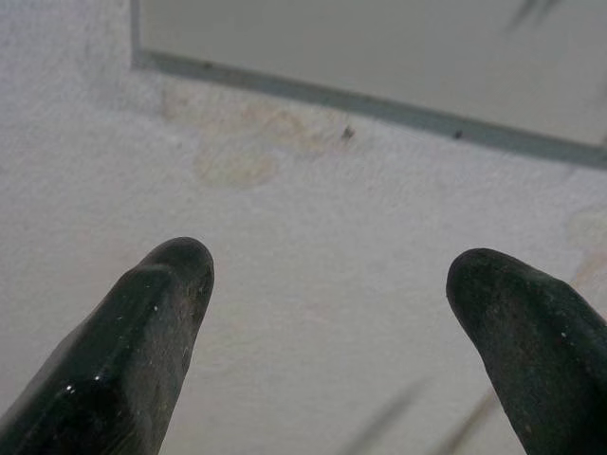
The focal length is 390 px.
The real-world distance between point (91, 122) and point (408, 411) is approximately 299 millimetres.
The z-distance from the camera to point (300, 25) is 144 millimetres.
The distance of point (273, 18) from point (477, 118) is about 97 millimetres.
Point (474, 119) appears at a camera distance of 172 millimetres.
Point (300, 25) and point (474, 119) are 87 millimetres apart.
The distance from the camera to point (273, 18) is 142 millimetres.
In camera coordinates, point (408, 411) has a depth of 310 millimetres.
The depth of point (229, 354) minus the depth of point (477, 118) comes out to 79 millimetres.
